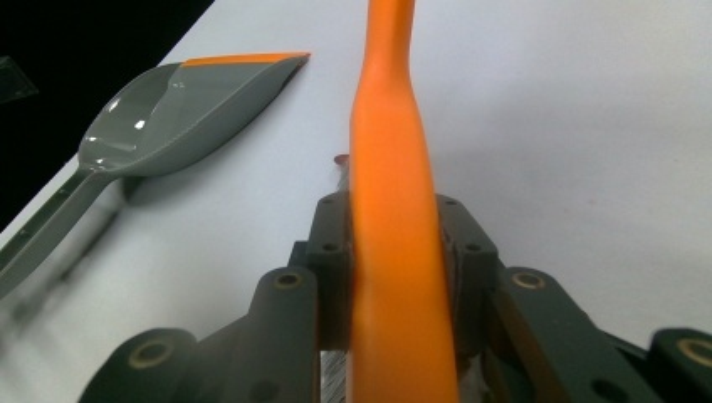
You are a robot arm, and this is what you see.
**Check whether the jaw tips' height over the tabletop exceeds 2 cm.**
Yep.

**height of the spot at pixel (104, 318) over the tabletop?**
Roughly 0.0 cm.

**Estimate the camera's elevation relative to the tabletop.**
Roughly 12.7 cm.

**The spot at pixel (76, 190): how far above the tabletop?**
Roughly 3.6 cm.

